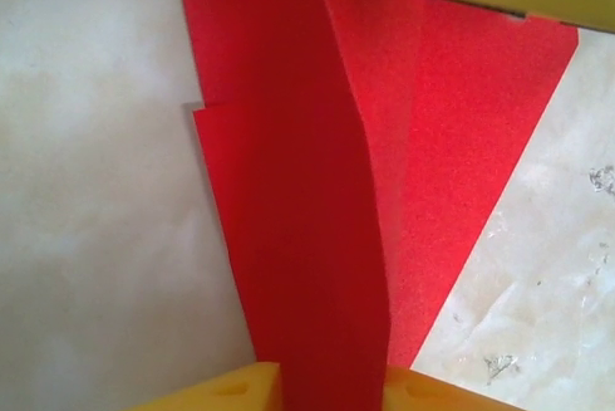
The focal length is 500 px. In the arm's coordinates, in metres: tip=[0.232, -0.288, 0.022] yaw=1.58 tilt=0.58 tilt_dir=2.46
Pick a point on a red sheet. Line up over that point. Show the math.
Red sheet: at (424, 141)
Where the gripper would land: (329, 388)
Offset right in the image ≈ 0.023 m
Offset up in the image ≈ 0.049 m
Image right, in the arm's axes = (cos(yaw), sin(yaw)) = (cos(1.58), sin(1.58)) = (-0.009, 1.000)
Image up, in the arm's axes = (-sin(yaw), cos(yaw)) = (-1.000, -0.009)
Move = offset right × image right + offset up × image up = 0.023 × (-0.009, 1.000) + 0.049 × (-1.000, -0.009) = (-0.049, 0.023) m
Target = tip + move = (0.232, -0.288) + (-0.049, 0.023) = (0.183, -0.265) m
Length of the move = √((-0.049)² + 0.023²) = 0.054 m
Already lined up (within 0.02 m)? 0.054 ≥ 0.02, so no
